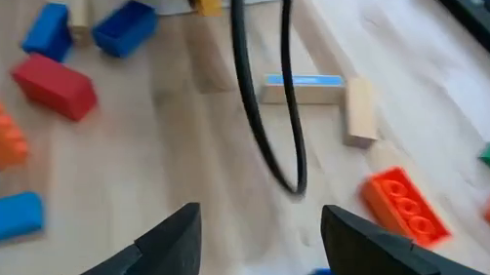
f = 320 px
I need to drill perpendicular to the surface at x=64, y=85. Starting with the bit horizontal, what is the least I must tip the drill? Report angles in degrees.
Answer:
88
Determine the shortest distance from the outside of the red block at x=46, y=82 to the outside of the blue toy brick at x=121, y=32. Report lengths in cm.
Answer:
5.2
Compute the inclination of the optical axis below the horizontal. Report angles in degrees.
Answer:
53
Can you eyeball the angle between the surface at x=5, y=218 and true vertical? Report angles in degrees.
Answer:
86
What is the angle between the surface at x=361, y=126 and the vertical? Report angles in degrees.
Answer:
89
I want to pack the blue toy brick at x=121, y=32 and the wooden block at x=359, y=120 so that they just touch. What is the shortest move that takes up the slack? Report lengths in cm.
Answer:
20.7
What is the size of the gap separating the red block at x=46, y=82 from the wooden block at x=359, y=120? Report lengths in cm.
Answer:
22.0
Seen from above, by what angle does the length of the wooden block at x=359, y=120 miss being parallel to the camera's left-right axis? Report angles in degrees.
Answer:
82
